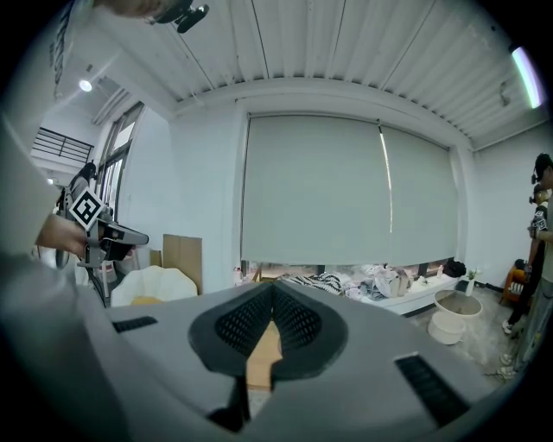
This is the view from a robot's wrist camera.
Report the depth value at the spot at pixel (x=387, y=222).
1.238 m

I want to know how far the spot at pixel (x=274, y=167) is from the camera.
1.398 m

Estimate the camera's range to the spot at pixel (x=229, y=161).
1.266 m

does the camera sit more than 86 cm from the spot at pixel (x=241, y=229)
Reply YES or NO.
YES

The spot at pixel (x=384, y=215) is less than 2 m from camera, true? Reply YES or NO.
YES

